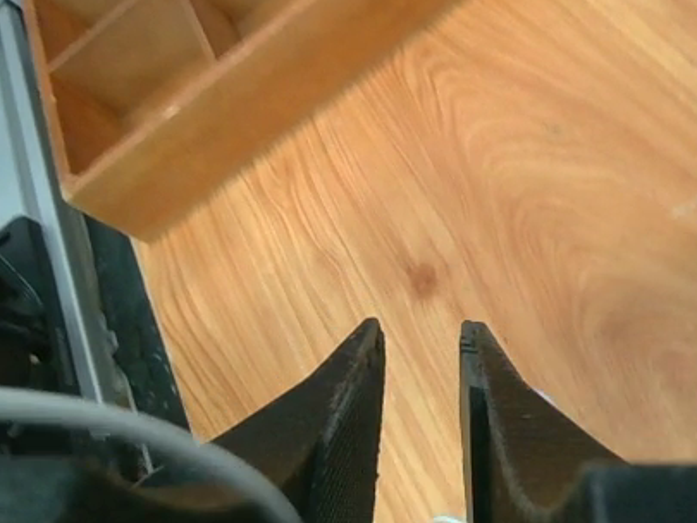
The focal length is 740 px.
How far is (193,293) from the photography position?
0.346m

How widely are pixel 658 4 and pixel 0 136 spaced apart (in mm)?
394

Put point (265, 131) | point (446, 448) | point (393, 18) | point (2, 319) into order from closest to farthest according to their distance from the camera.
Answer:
1. point (446, 448)
2. point (393, 18)
3. point (265, 131)
4. point (2, 319)

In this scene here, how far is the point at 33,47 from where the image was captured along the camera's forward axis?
1.324 ft

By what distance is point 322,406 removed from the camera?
10.0 cm

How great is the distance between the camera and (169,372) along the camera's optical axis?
342 millimetres

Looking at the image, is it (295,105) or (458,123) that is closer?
(458,123)

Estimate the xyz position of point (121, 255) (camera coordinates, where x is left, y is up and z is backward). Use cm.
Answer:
(11.2, 0.3, -39.2)

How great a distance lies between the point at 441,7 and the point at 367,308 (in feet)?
0.460

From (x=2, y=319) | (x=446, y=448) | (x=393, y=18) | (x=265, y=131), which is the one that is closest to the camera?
(x=446, y=448)

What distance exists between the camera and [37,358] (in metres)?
0.365

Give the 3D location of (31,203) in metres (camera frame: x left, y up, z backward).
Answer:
(0.173, 0.032, -0.437)

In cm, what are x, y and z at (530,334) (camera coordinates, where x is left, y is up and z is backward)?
(-6.3, -2.5, -25.1)

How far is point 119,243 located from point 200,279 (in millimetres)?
72

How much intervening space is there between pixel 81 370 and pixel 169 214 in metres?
0.083

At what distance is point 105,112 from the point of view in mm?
410

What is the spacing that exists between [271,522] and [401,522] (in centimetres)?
20.6

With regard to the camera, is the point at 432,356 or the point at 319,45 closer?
the point at 432,356

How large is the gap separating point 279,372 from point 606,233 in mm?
139

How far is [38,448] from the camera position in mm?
341

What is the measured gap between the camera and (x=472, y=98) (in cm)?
30.2

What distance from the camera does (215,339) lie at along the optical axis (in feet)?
1.074

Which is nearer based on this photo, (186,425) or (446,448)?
(446,448)
